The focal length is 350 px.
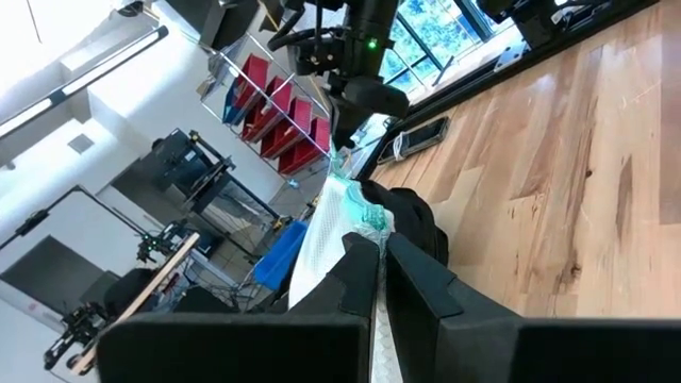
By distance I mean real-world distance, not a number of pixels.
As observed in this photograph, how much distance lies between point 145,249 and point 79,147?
1347mm

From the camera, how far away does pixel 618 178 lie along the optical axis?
29.2cm

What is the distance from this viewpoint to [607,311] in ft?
0.750

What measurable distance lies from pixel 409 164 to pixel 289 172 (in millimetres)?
3632

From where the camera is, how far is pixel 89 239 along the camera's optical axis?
327.1cm

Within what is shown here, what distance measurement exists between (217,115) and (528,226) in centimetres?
413.3

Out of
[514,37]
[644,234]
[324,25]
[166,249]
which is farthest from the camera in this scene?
[166,249]

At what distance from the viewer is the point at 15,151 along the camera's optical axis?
3185 mm

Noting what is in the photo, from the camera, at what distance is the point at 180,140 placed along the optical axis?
2.950m

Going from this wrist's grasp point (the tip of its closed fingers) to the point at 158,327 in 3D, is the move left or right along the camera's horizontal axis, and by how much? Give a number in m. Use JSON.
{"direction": "left", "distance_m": 0.029}

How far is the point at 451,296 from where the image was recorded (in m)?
0.067

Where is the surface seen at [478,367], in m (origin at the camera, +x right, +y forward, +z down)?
(0.017, 0.043, 0.022)

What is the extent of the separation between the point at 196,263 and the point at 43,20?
2452mm

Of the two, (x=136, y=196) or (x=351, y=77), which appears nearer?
(x=351, y=77)

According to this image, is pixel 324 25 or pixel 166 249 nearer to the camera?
pixel 324 25

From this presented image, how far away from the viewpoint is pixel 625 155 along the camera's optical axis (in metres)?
0.304

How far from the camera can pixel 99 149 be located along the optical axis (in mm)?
3479

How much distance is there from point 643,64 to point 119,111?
4261 millimetres

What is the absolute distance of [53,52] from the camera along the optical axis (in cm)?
317.2

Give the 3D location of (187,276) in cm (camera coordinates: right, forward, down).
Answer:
(-138.1, 303.5, 72.0)

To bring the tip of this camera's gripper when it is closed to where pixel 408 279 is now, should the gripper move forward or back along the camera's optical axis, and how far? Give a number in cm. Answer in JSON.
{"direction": "back", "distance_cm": 3.4}

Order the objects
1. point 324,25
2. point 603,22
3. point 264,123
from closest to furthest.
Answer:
point 324,25, point 603,22, point 264,123

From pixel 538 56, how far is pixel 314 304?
0.624 m

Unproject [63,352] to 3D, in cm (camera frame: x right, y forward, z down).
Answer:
(-221.5, 269.3, 124.7)

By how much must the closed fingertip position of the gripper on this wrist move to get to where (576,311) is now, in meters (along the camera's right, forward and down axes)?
(0.155, 0.133, 0.064)

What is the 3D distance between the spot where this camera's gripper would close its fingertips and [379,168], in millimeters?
650

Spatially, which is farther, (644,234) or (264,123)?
(264,123)
